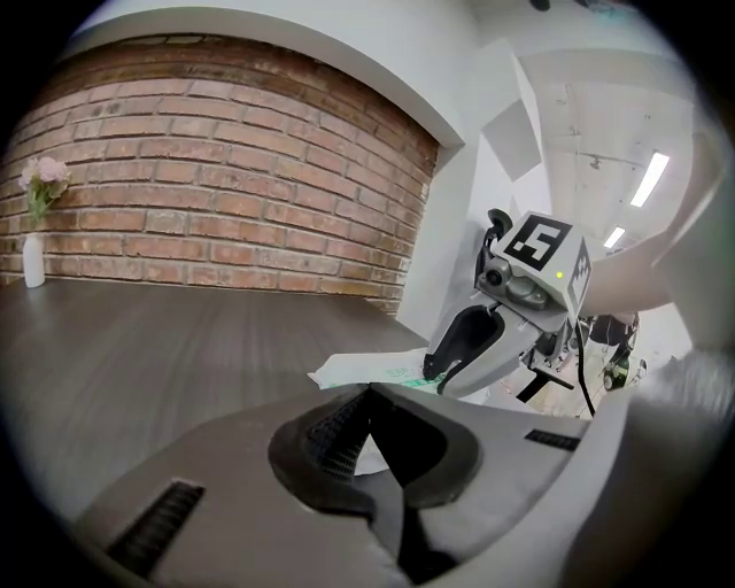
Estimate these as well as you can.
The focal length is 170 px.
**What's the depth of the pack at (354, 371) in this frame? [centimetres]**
approximately 16.3 centimetres

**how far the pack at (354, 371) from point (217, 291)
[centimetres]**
approximately 40.2 centimetres

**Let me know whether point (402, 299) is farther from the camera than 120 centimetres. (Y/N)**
N

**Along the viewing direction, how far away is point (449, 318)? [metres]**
approximately 0.185 metres

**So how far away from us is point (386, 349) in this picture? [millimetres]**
approximately 305 millimetres

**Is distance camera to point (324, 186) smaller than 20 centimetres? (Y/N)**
N

